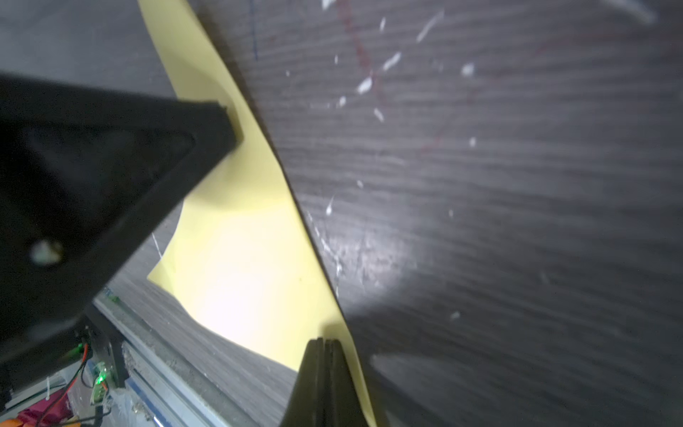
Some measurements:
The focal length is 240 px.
Query: left or right of the gripper, the pale yellow paper sheet seen at (240, 270)?
Result: Left.
Query: Along the gripper's forward direction, how far do the fingertips have left to the pale yellow paper sheet seen at (240, 270) in centimetres?
Result: Roughly 3.1 centimeters.
